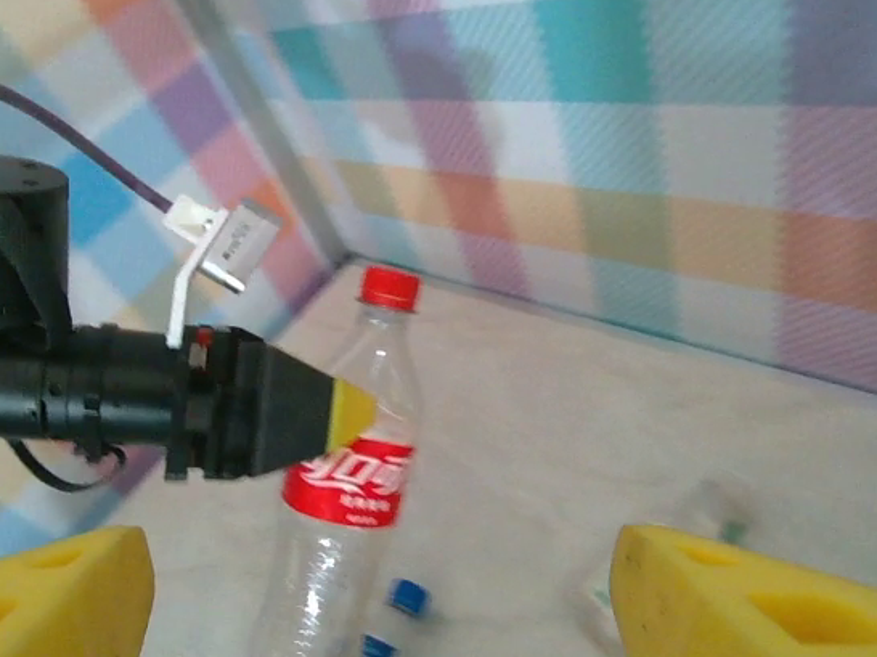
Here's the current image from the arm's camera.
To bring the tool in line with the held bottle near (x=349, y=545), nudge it left.
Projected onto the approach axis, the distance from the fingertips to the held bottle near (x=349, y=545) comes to 16.5 cm.
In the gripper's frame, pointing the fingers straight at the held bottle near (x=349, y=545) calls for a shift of 1.3 cm left and 16.7 cm down.
